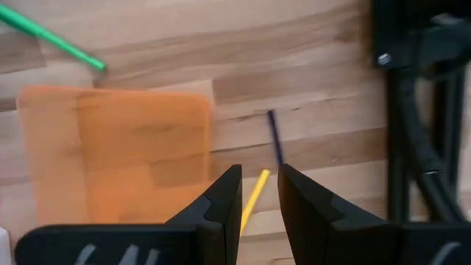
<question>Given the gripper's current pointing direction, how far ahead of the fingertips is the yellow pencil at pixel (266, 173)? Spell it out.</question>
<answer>eighteen centimetres</answer>
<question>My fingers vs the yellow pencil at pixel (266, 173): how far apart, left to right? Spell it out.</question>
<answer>right two centimetres</answer>
